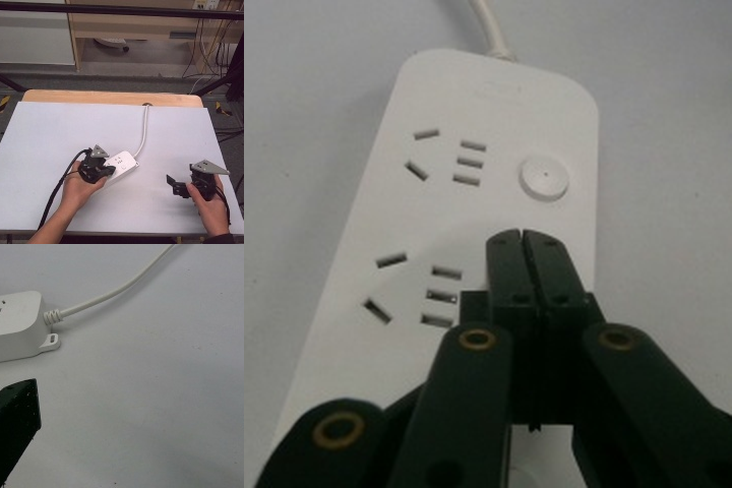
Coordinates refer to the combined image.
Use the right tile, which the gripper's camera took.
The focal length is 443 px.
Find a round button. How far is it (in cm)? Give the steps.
Location: (543, 177)
Edge pixels: (521, 177), (568, 177)
Apparent span = 568 - 521 = 47 px
True span ≈ 1.4 cm
Depth = focal length * true span / apparent span = 443 * 1.4 / 47 = 13.2 cm
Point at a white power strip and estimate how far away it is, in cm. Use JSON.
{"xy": [472, 232], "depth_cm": 11.8}
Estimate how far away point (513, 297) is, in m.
0.08
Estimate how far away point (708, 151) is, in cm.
18.7
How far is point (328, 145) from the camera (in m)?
0.16
